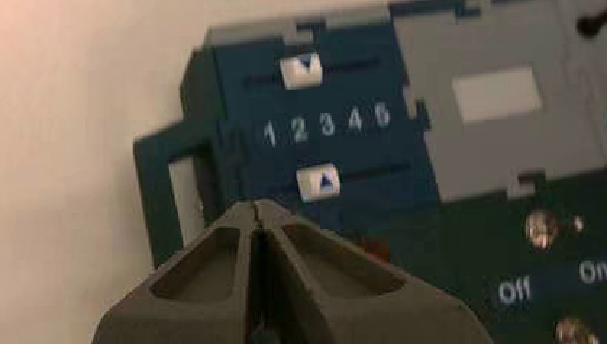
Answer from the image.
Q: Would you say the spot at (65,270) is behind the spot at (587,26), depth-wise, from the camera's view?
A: no
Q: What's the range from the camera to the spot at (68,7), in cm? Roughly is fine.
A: about 33 cm
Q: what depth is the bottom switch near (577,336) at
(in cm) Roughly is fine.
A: about 34 cm
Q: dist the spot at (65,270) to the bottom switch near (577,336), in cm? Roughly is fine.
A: about 26 cm
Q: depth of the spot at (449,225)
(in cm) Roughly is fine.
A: about 33 cm
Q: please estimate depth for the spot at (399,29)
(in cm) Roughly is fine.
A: about 34 cm
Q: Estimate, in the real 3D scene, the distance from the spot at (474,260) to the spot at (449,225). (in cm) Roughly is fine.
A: about 2 cm
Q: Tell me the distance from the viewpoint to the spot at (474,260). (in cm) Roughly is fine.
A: about 33 cm
